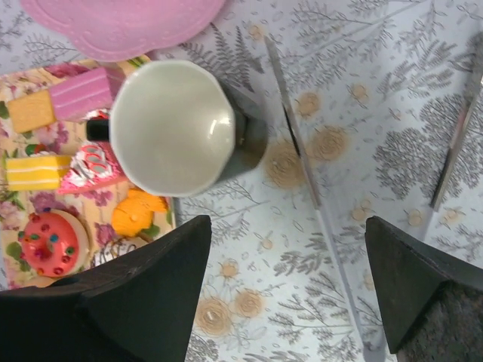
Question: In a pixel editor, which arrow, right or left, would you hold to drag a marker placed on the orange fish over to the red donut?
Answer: left

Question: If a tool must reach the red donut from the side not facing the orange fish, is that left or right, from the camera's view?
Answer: left

